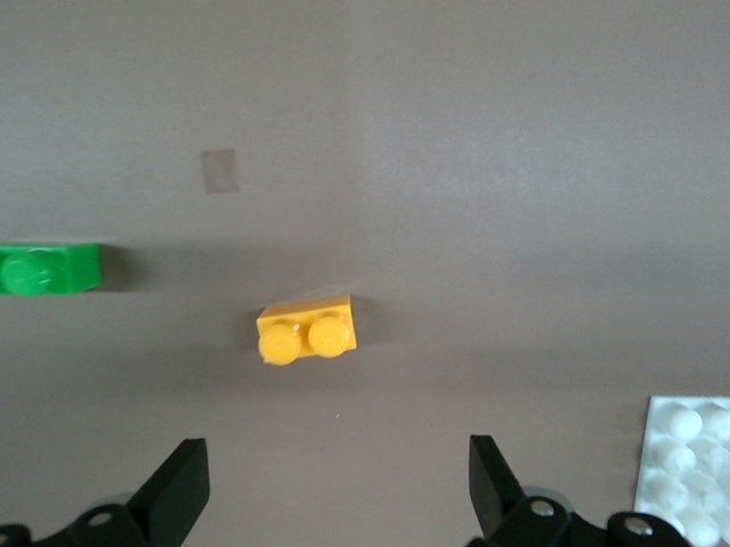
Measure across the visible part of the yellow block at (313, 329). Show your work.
Actual size ≈ 6.1 cm
Edges: (259, 338), (353, 324)
Size in the image = √((353 - 259)² + (338 - 324)²) = 95 px
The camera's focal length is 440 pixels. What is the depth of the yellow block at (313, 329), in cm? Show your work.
Distance from the camera = focal length × actual size / size in the image = 440 × 6.1 / 95 = 28.3 cm
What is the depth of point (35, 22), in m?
0.285
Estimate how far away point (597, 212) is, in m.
0.336
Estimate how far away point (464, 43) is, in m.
0.309
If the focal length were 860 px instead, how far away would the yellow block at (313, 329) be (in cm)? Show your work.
Distance from the camera = focal length × actual size / size in the image = 860 × 6.1 / 95 = 55.2 cm
